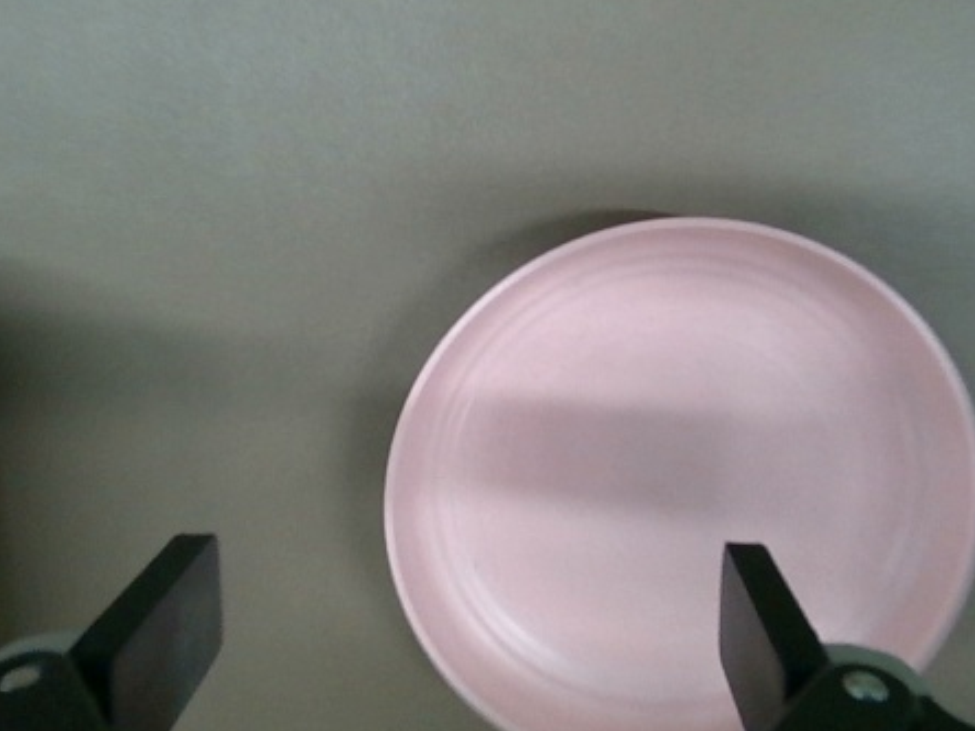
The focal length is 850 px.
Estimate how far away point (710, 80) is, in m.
0.28
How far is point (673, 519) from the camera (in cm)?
30.6
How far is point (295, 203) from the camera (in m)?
0.29
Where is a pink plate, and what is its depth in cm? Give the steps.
Location: (673, 389)
Opposite edges: (409, 615), (946, 359)
Apparent span = sqrt((946 - 409)**2 + (615 - 359)**2) = 595 px
Actual span ~ 19.9 cm
Depth = focal length * actual span / apparent span = 850 * 19.9 / 595 = 28.4 cm
